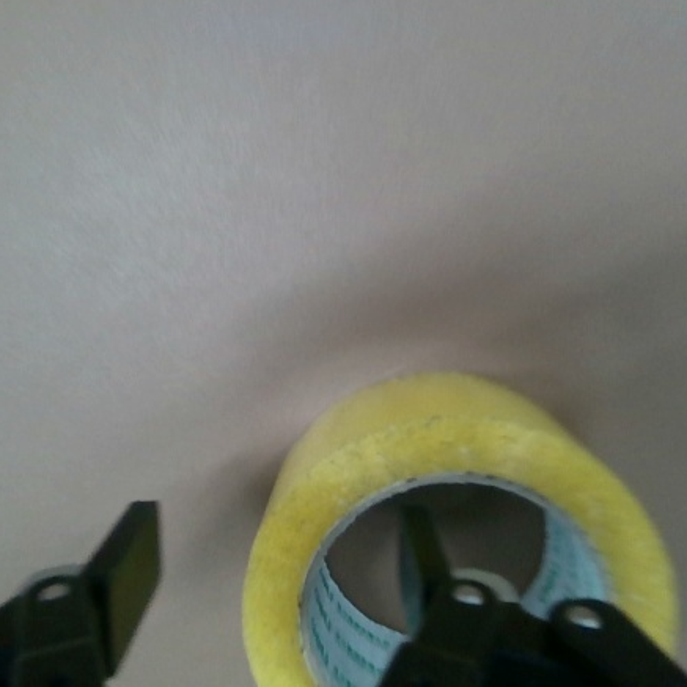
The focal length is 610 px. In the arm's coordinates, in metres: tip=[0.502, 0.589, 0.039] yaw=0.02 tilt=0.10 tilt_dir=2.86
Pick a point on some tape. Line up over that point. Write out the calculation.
Tape: pixel (433, 428)
Where the gripper would land: (283, 533)
Offset right in the image ≈ 0.039 m
Offset up in the image ≈ 0.033 m
Image right, in the arm's axes = (cos(yaw), sin(yaw)) = (cos(0.02), sin(0.02)) = (1.000, 0.020)
Image up, in the arm's axes = (-sin(yaw), cos(yaw)) = (-0.020, 1.000)
Move = offset right × image right + offset up × image up = 0.039 × (1.000, 0.020) + 0.033 × (-0.020, 1.000) = (0.038, 0.034) m
New position = tip + move = (0.502, 0.589) + (0.038, 0.034) = (0.540, 0.623) m
Length of the move = √(0.038² + 0.034²) = 0.051 m
Already lined up (within 0.02 m)? 0.051 ≥ 0.02, so no
